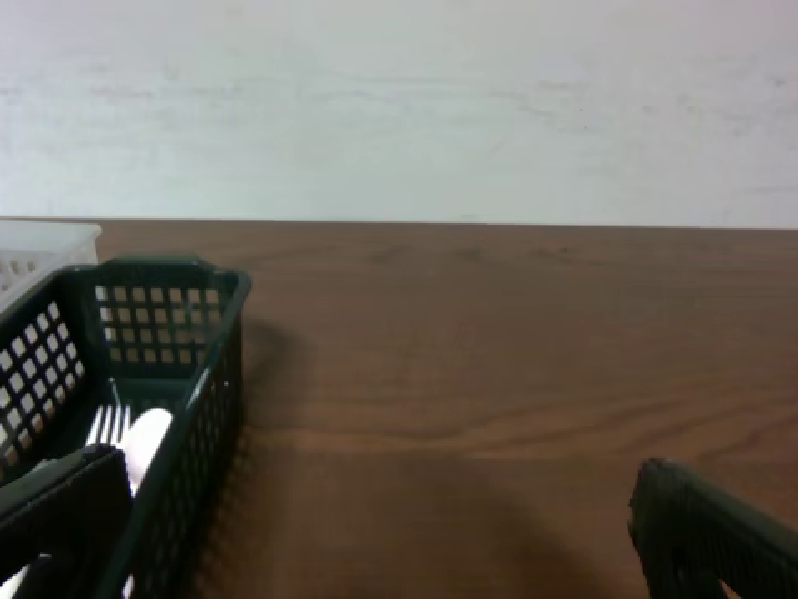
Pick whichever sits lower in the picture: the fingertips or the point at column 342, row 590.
the point at column 342, row 590
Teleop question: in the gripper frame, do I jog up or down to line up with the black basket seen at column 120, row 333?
down
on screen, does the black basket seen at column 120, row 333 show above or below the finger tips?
above
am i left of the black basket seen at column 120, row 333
no
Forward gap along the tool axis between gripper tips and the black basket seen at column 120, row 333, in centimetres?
approximately 23.8 centimetres
